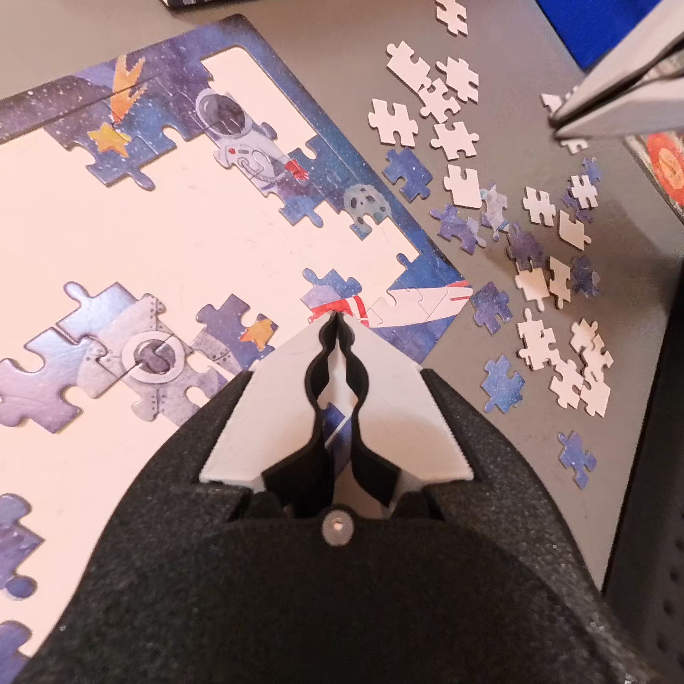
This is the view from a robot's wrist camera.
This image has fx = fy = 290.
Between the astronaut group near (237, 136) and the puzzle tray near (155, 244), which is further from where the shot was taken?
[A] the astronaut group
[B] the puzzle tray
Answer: A
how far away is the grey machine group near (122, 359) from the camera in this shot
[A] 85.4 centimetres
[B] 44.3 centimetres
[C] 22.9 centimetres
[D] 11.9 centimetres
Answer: D
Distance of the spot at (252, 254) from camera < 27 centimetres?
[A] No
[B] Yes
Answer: B
